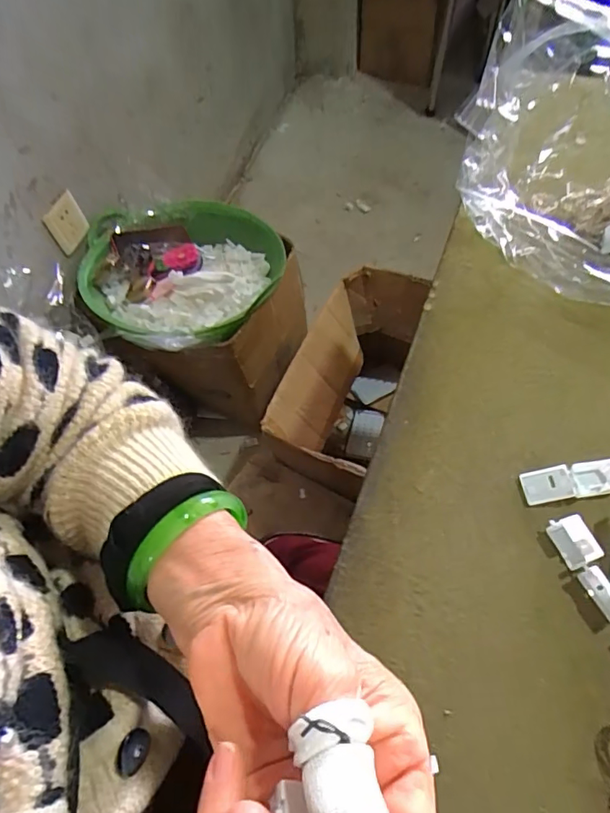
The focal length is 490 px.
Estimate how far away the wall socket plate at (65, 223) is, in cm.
93.6
